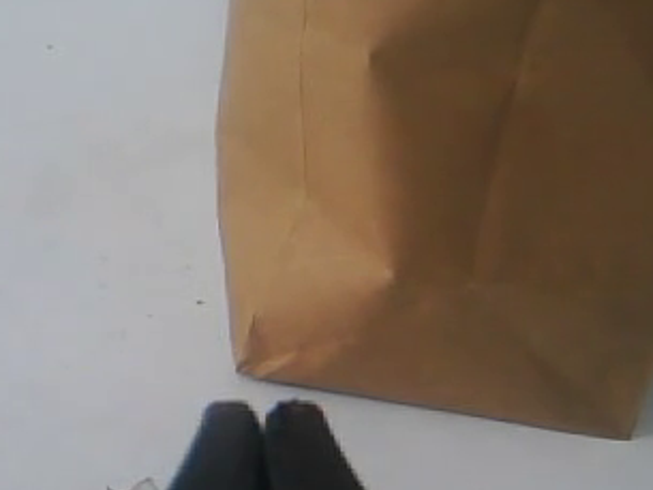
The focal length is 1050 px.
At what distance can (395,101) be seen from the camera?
302 millimetres

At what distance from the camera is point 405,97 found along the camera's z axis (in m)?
0.301

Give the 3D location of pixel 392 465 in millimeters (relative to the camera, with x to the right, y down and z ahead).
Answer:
(22, 74, 363)

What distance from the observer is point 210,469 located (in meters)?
0.098

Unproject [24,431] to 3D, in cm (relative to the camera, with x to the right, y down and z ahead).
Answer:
(-10.1, 6.2, 35.1)

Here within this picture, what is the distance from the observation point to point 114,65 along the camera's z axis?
23.01 inches

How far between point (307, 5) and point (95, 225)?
187mm

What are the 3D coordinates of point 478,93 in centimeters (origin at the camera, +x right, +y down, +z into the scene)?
(4.3, -4.3, 29.9)

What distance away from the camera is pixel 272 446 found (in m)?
0.103

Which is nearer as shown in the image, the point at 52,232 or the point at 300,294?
the point at 300,294

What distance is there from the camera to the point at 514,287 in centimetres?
34.3

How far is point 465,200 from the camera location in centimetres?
32.0

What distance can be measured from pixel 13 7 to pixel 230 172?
0.318m

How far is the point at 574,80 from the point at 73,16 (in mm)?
413

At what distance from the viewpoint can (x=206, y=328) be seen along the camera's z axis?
16.03 inches

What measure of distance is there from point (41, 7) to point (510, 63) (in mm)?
423

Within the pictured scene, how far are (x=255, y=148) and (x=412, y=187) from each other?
66 mm

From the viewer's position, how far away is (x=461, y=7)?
0.932 feet

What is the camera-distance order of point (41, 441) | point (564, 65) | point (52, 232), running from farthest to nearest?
1. point (52, 232)
2. point (41, 441)
3. point (564, 65)

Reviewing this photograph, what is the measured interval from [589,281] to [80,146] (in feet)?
0.883

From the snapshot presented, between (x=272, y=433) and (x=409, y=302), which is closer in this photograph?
(x=272, y=433)

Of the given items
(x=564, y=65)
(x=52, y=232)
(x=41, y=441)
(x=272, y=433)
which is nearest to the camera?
(x=272, y=433)

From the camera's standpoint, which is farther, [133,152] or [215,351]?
[133,152]
